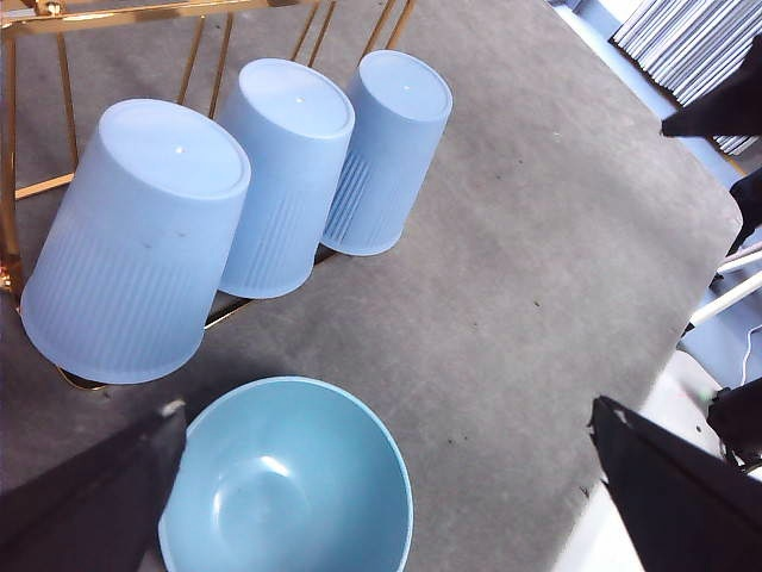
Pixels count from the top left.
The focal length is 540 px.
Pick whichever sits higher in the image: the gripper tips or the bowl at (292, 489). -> The gripper tips
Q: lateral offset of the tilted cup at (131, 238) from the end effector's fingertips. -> Left 9.9cm
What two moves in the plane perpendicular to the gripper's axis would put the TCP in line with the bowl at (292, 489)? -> Left 5.4cm and down 13.7cm
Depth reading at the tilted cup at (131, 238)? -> ~20.6cm
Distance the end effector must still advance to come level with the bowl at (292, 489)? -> ~13.4cm
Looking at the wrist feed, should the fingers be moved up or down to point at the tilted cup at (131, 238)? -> Up
